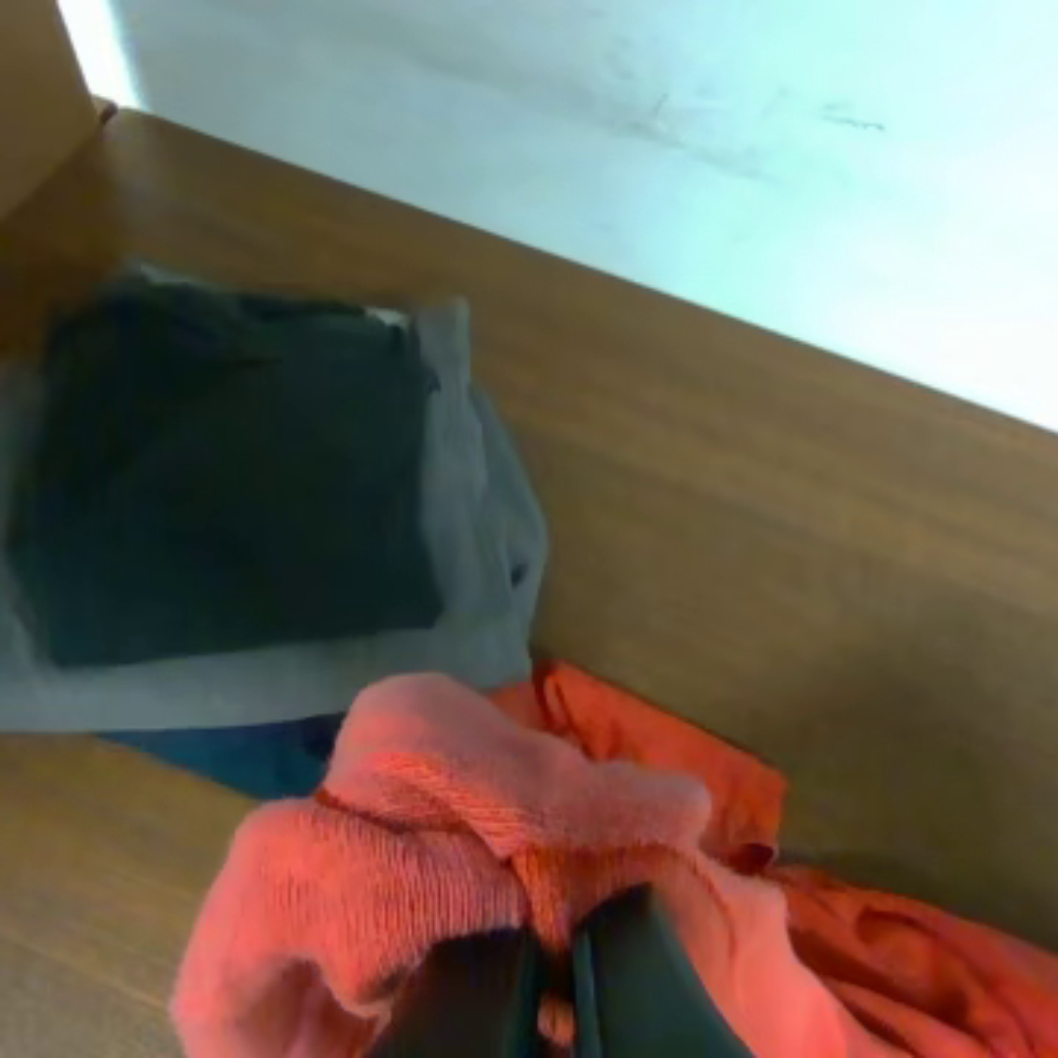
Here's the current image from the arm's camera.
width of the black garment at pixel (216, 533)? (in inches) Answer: Approximately 6.9 inches.
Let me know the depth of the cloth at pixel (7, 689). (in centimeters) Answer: It's about 41.0 centimeters away.
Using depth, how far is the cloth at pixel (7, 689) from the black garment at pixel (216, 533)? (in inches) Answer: Straight line: 4.3 inches.
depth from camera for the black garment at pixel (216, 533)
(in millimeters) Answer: I'd say 434 millimeters.
